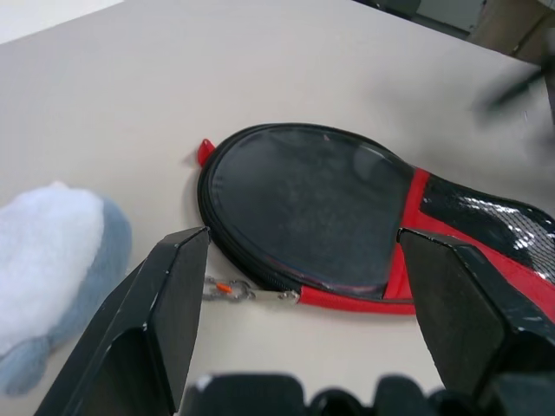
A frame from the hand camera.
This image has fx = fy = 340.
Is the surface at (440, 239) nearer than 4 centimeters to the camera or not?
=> no
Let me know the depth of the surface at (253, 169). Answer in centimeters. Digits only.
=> 24.3
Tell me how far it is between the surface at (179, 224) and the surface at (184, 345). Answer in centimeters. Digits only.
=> 14.4
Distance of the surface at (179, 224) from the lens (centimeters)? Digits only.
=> 21.1
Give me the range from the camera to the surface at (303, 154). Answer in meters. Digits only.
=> 0.267
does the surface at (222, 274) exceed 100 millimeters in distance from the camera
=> yes
